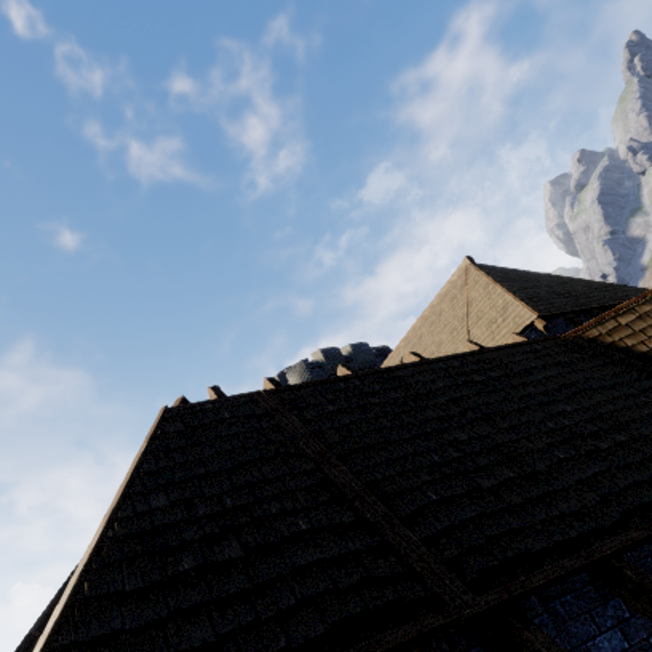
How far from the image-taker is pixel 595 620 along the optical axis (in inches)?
187

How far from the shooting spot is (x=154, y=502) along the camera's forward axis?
4.51 meters

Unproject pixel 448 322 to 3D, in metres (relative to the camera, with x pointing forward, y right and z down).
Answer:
(23.16, 5.09, 0.03)

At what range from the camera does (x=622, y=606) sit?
494 cm

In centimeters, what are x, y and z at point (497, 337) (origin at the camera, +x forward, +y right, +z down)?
(1851, 572, 58)

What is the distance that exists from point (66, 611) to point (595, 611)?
4605 mm

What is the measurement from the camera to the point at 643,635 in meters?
4.83

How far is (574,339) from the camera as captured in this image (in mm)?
9581

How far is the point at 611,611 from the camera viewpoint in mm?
4868

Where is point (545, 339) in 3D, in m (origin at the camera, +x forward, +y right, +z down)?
(9.52, 3.74, 0.33)

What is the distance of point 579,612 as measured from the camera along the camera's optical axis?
15.5 ft

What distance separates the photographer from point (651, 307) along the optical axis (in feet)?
31.0

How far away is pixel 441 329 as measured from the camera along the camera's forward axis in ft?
77.1

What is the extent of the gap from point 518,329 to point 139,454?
1469 cm
